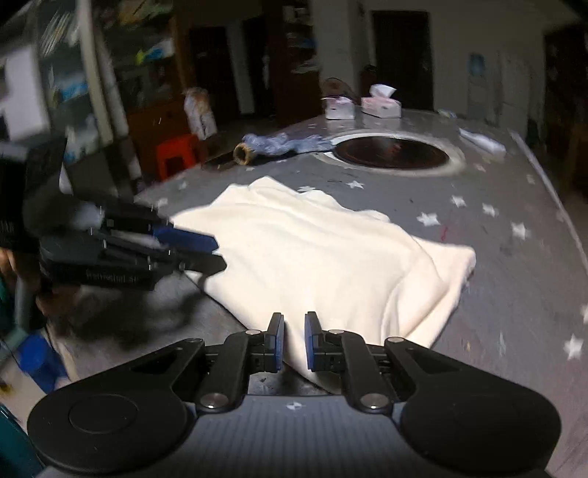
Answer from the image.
- the surface at (391,183) depth (from camera): 36.2 centimeters.
- measured depth of the surface at (495,217): 26.9 centimeters.
- far object the surface at (172,366) vs the surface at (498,275): The surface at (498,275).
- measured distance the surface at (296,206) to the surface at (443,189): 22.2 centimeters.
- which nearer the surface at (267,92) vs the surface at (296,206): The surface at (296,206).
- camera range to the surface at (443,189): 33.5 centimeters.
- straight-line distance the surface at (495,217) to the surface at (498,275): 11.6 centimeters.
